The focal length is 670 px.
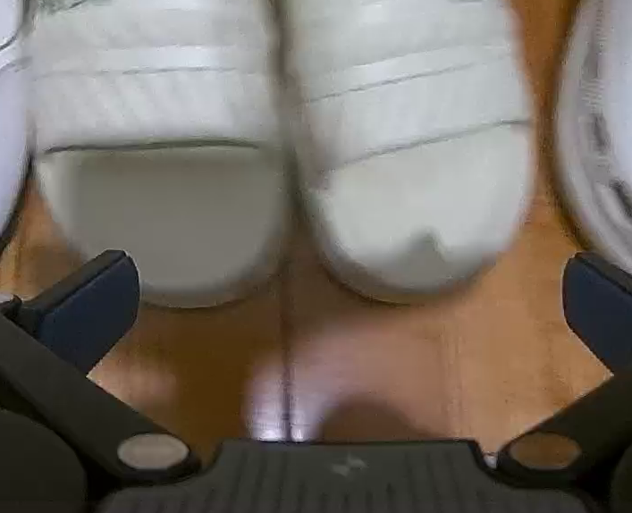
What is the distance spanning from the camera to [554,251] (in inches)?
11.69

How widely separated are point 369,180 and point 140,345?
0.116m

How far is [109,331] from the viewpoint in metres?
0.131

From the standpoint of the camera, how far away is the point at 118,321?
5.28 inches

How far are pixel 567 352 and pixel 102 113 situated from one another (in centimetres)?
22.1

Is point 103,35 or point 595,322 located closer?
point 595,322

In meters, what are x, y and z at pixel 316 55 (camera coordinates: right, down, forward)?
(0.000, -0.072, 0.232)

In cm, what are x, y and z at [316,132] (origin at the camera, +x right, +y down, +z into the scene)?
(0.0, -4.5, 24.1)

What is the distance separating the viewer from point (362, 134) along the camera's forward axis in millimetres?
236

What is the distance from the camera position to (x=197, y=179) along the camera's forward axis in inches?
9.59

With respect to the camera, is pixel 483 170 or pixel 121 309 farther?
pixel 483 170

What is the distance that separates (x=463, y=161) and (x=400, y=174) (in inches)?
1.06

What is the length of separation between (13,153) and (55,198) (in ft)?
0.087

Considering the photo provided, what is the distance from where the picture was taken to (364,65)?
0.229m

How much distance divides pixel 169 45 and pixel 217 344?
4.83 inches

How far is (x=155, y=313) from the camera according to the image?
273 mm

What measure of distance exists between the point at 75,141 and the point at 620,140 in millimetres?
214

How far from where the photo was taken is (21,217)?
0.270 metres

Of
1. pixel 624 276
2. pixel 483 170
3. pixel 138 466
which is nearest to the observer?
pixel 138 466

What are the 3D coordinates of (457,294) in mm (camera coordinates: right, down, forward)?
(61, 18, 289)

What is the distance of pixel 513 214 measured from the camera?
0.875ft

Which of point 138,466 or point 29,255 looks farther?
point 29,255

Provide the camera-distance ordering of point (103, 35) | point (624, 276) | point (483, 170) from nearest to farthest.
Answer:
point (624, 276) < point (103, 35) < point (483, 170)
